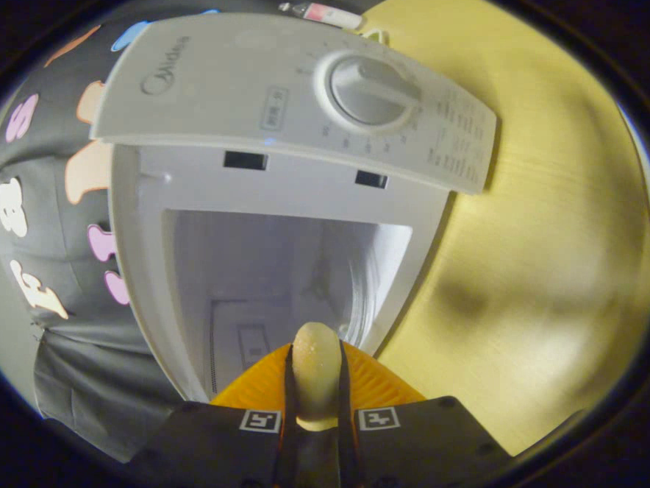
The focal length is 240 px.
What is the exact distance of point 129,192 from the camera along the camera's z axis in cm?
9.7

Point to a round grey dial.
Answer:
(370, 91)

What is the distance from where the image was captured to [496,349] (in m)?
0.148

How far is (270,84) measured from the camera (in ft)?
0.267

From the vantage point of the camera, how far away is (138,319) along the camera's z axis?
133 millimetres

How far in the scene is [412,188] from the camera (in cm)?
16.0

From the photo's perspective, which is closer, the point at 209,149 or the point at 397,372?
the point at 209,149

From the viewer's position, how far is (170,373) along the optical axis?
171mm

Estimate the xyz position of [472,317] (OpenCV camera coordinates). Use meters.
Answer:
(0.138, 0.076, 0.179)

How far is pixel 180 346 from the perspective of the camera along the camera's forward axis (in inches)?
6.48

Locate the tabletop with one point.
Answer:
(540, 271)

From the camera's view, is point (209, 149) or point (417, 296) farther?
point (417, 296)

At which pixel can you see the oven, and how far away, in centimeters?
(297, 176), 13.0 centimeters

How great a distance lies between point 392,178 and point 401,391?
5.56 inches

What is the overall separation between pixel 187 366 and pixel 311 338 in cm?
16.6

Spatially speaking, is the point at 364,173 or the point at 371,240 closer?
the point at 364,173

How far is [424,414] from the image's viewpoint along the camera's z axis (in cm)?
5.7

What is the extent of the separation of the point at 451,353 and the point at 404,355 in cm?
7.5

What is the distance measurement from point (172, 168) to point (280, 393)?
137mm

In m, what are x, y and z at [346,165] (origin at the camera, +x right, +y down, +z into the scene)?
(0.013, -0.053, 0.134)
